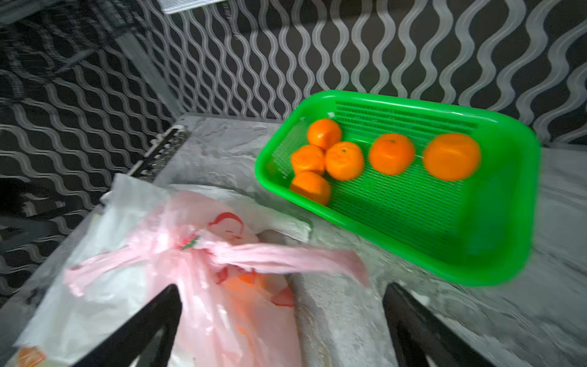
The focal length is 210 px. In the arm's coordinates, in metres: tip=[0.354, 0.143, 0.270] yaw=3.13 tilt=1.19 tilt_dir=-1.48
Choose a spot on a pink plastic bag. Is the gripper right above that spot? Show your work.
Pink plastic bag: pixel (237, 323)
Spot straight below the gripper: (329, 345)
Error right in the image ≈ -0.083 m
Error up in the image ≈ 0.009 m
Image right, in the arm's axes = (cos(yaw), sin(yaw)) = (cos(3.13), sin(3.13)) = (-1.000, 0.012)
Image up, in the arm's axes = (-sin(yaw), cos(yaw)) = (-0.012, -1.000)
Move = error right · image right + error up · image up = -0.083 · (-1.000, 0.012) + 0.009 · (-0.012, -1.000) = (0.083, -0.010) m
Target = tip + move = (0.354, 0.143) + (0.083, -0.010) = (0.437, 0.133) m
Distance to move = √(0.083² + (-0.010)²) = 0.084 m
Lined up (within 0.02 m)? 0.084 ≥ 0.02, so no
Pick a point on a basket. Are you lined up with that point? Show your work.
Basket: pixel (457, 227)
Spot straight below the gripper: (329, 345)
Error right in the image ≈ 0.221 m
Error up in the image ≈ 0.138 m
Image right, in the arm's axes = (cos(yaw), sin(yaw)) = (cos(3.13), sin(3.13)) = (-1.000, 0.012)
Image up, in the arm's axes = (-sin(yaw), cos(yaw)) = (-0.012, -1.000)
Move = error right · image right + error up · image up = 0.221 · (-1.000, 0.012) + 0.138 · (-0.012, -1.000) = (-0.223, -0.135) m
Target = tip + move = (0.354, 0.143) + (-0.223, -0.135) = (0.131, 0.008) m
Distance to move = √((-0.223)² + (-0.135)²) = 0.261 m
Lined up (within 0.02 m)? 0.261 ≥ 0.02, so no
